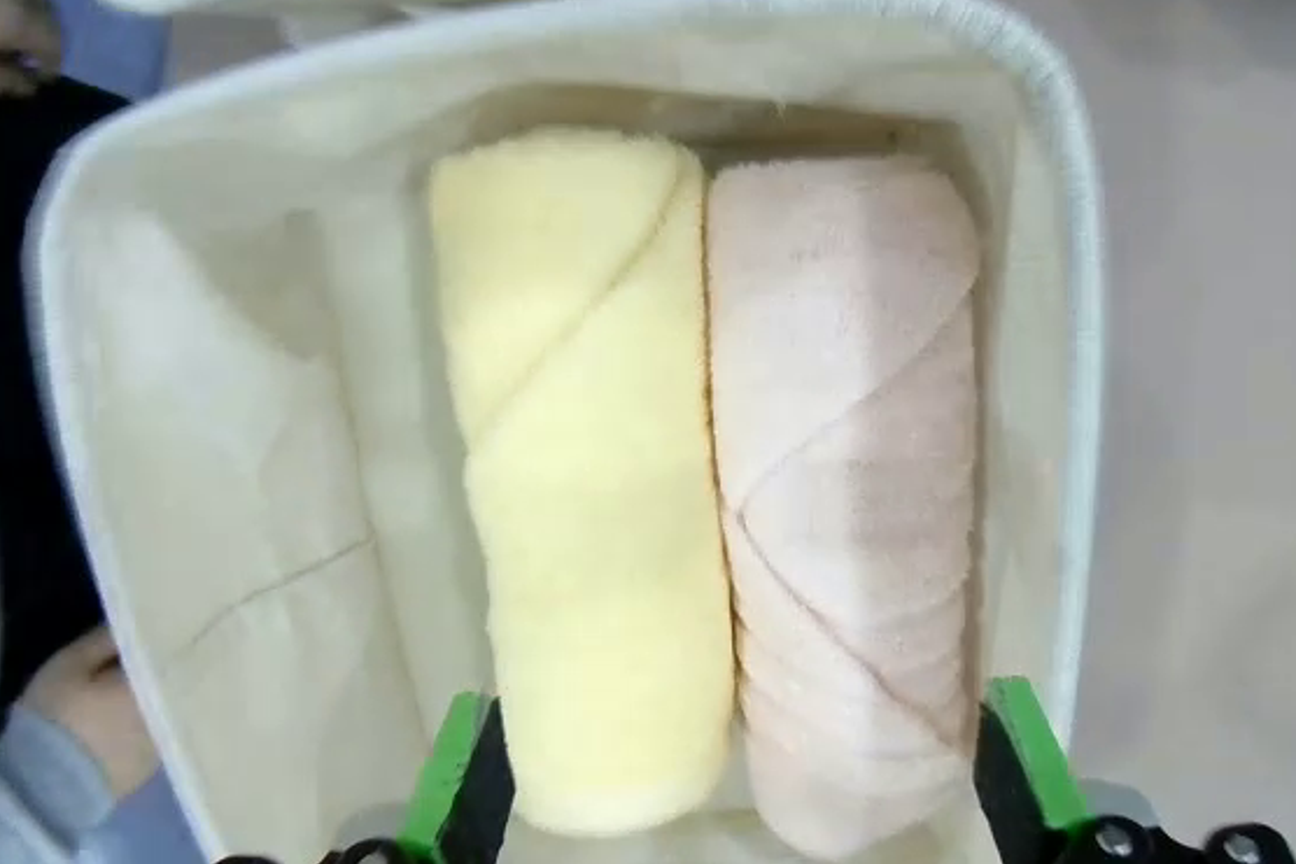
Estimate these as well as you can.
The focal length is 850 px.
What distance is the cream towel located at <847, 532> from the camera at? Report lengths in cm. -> Maybe 22.6 centimeters.
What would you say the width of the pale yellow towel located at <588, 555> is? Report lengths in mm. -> 71 millimeters
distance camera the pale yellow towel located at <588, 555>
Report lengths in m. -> Its depth is about 0.229 meters.
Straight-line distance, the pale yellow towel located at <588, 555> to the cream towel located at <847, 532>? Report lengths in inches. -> Approximately 2.8 inches.
